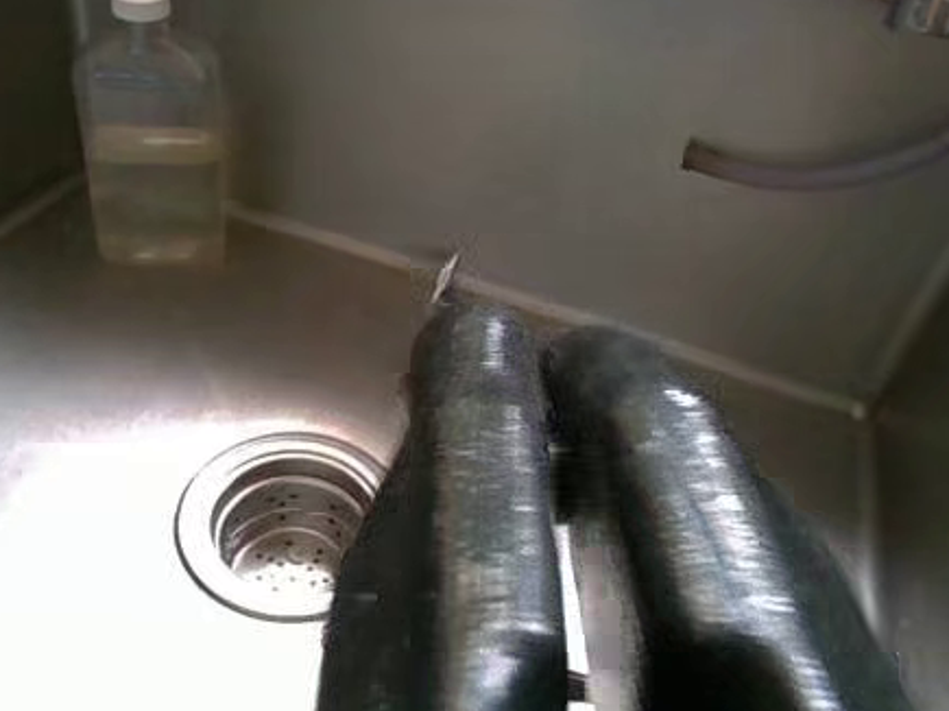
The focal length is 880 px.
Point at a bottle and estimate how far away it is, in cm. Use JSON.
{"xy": [145, 81], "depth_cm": 46.3}
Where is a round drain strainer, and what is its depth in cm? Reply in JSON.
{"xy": [271, 513], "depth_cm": 41.3}
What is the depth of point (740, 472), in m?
0.067
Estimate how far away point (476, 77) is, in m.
0.461
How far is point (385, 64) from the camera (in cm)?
47.7
